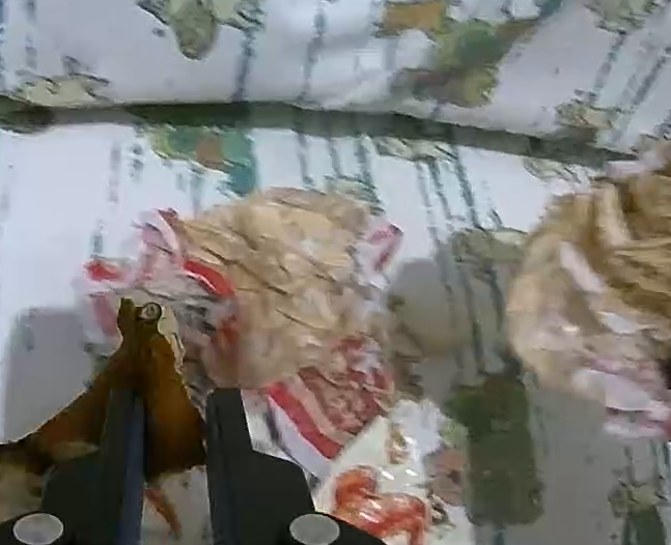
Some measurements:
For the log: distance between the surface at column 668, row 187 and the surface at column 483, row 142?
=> Approximately 0.211 m.
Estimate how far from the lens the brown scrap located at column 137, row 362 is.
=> Roughly 0.123 m from the viewpoint.
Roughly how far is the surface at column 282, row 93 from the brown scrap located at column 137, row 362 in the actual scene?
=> Estimated: 0.199 m.
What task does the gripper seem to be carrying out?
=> Picking up crumpled wrappers
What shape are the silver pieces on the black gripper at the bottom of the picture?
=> They are round, looking like slightly flattened ovals from this angle.
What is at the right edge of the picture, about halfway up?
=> It is a crumpled tan and brown piece of wrapper-like material with some white and pink on it.
